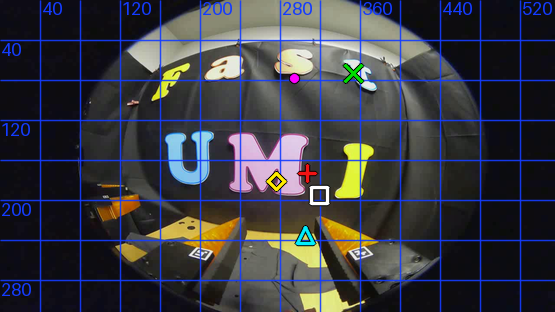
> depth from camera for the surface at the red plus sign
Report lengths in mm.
608 millimetres
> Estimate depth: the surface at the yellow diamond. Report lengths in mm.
617 millimetres
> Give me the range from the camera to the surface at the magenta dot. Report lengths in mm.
572 millimetres
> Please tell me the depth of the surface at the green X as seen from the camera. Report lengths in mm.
550 millimetres
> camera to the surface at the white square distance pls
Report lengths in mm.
621 millimetres
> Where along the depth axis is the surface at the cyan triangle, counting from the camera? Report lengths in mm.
657 millimetres
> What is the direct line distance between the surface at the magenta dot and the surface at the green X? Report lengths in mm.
358 millimetres
